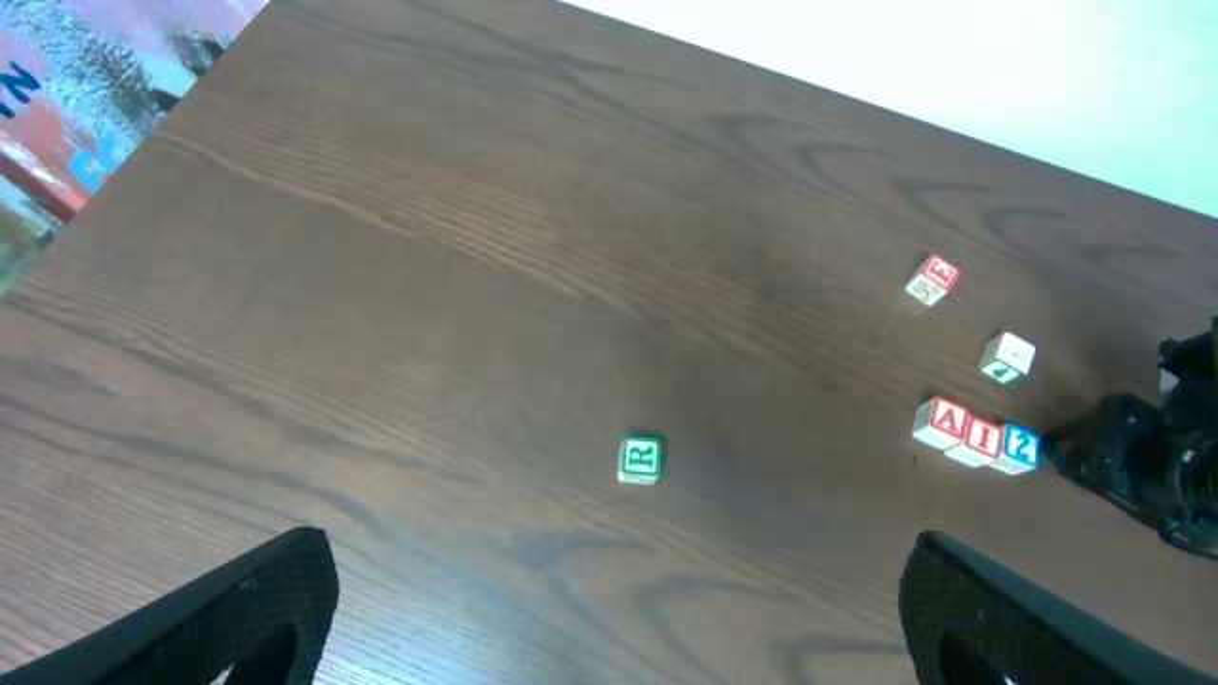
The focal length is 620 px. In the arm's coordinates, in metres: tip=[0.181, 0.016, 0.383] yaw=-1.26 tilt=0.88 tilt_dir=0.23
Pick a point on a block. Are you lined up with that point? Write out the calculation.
Block: pixel (640, 455)
Going straight down, the gripper lands at: (558, 605)
Gap right in the picture ≈ 0.058 m
Gap up in the picture ≈ 0.106 m
Picture right, in the arm's axes = (cos(yaw), sin(yaw)) = (cos(-1.26), sin(-1.26)) = (0.306, -0.952)
Picture up, in the arm's axes = (-sin(yaw), cos(yaw)) = (0.952, 0.306)
Move = gap right × picture right + gap up × picture up = 0.058 × (0.306, -0.952) + 0.106 × (0.952, 0.306) = (0.119, -0.023) m
Target = tip + move = (0.181, 0.016) + (0.119, -0.023) = (0.300, -0.007) m
Length of the move = √(0.119² + (-0.023)²) = 0.121 m
Lined up (within 0.02 m)? 0.121 ≥ 0.02, so no
